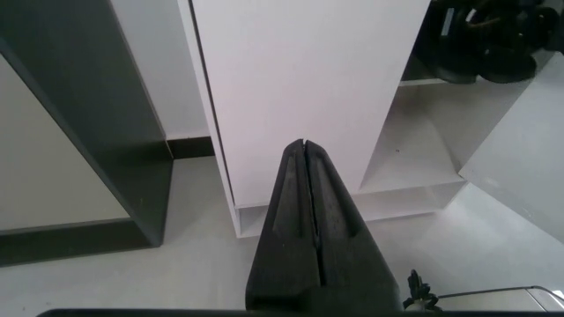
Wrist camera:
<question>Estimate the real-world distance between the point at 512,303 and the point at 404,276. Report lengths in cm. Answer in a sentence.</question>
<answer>The 3D distance between the point at 512,303 and the point at 404,276 comes to 19.3 cm.</answer>
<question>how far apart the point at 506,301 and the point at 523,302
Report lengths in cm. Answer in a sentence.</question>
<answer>Taking depth into account, the point at 506,301 and the point at 523,302 are 3.2 cm apart.</answer>
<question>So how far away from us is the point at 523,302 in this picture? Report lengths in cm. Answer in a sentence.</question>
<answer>Seen from the camera, the point at 523,302 lies at a depth of 53.9 cm.</answer>
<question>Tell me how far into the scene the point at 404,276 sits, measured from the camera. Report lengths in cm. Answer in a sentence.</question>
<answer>The range from the camera to the point at 404,276 is 59.3 cm.</answer>
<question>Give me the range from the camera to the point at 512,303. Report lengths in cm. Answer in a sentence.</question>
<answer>The point at 512,303 sits 53.6 cm from the camera.</answer>
